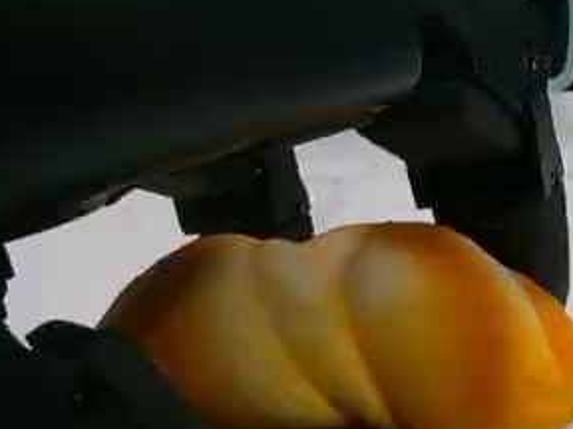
Input: How far does point <20, 288> lie from the point of view of this shot?
Output: 12.5 inches
Input: The twisted orange bread at <365, 340> is it farther from camera than point <305, 175>? If something is missing from the image, reply 'none'.
Output: No
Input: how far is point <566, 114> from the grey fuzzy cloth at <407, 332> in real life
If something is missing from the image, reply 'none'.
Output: none
